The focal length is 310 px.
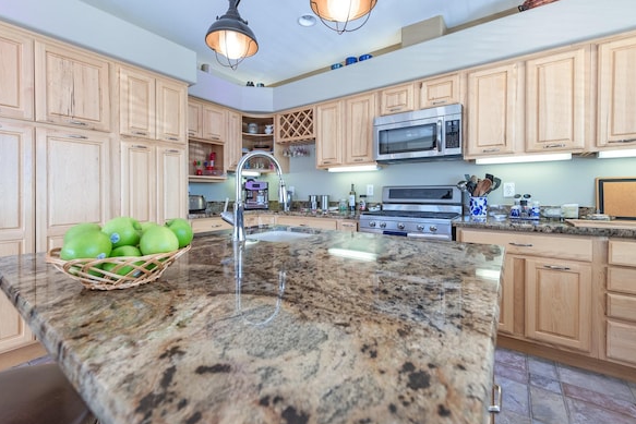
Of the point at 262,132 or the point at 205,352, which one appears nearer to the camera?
the point at 205,352

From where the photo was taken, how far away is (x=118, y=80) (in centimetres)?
242

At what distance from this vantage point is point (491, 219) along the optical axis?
2.48m

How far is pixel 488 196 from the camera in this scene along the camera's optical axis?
9.22 feet

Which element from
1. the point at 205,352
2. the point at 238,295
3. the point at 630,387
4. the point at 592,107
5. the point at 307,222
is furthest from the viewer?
the point at 307,222

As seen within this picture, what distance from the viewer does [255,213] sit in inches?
143

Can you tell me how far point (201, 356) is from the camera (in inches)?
15.2

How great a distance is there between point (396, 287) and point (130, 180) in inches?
101

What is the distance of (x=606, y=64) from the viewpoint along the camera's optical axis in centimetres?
213

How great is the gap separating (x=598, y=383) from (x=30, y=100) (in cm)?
395

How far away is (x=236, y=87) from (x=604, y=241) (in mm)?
3661

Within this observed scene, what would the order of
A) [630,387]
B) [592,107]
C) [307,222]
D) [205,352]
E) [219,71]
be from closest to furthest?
[205,352]
[630,387]
[592,107]
[307,222]
[219,71]

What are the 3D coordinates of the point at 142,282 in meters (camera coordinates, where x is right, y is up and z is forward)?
(-0.41, -0.16, 0.70)

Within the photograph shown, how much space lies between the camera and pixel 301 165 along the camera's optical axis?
4.12 meters

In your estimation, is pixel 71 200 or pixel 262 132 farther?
pixel 262 132

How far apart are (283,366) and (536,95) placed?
281 cm

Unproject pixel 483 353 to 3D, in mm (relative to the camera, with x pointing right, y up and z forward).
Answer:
(213, -183, 401)

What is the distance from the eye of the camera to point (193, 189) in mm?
3649

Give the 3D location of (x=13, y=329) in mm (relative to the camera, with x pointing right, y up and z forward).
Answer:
(-1998, -773, 1933)

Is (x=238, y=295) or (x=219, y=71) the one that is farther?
(x=219, y=71)

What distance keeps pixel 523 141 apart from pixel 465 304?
2356mm

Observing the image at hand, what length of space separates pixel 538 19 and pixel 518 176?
1166 mm

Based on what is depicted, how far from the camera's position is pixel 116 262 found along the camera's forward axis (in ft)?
1.99
